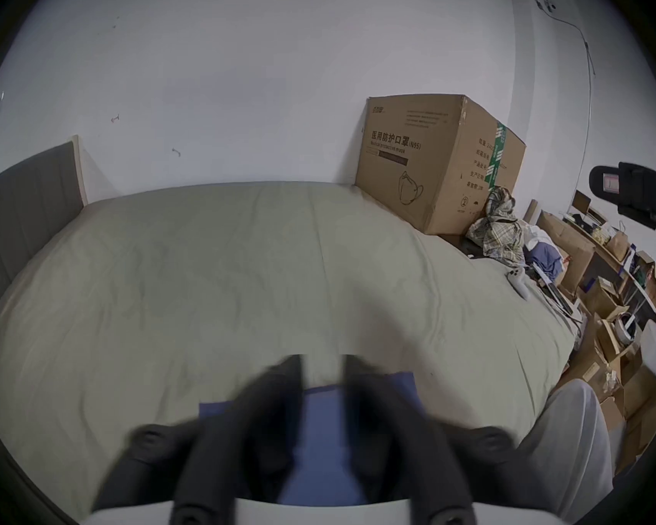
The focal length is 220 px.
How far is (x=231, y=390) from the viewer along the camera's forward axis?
0.196 m

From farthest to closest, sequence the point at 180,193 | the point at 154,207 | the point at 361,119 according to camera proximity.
the point at 361,119 > the point at 180,193 > the point at 154,207

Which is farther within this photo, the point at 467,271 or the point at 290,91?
the point at 290,91

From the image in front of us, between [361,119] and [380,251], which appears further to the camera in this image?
[361,119]

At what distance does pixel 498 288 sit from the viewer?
1.509 ft

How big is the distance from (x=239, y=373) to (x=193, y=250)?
0.931 ft

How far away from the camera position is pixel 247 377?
21.4cm

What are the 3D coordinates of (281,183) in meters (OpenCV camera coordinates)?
(-0.191, -0.323, 0.840)

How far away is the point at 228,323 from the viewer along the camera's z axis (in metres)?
0.269

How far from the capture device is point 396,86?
83.1 cm

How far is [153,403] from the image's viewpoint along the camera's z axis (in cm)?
15.3

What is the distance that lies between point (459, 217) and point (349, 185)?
1.705 feet

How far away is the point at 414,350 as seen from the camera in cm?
28.2

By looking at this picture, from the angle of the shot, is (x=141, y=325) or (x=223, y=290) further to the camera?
(x=223, y=290)

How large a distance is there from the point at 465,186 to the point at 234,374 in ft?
2.538

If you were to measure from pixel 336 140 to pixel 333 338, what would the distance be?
97.9 centimetres

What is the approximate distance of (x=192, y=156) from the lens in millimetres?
829

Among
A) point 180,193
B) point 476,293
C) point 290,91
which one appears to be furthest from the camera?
point 290,91

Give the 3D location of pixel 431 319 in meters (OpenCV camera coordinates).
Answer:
(0.177, 0.097, 0.340)

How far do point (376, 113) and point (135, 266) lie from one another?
1.153 metres

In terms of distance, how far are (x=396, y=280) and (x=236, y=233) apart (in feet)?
1.173

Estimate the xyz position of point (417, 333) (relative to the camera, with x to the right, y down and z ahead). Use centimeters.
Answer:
(14.0, 11.0, 30.9)

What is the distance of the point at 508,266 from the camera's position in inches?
23.52
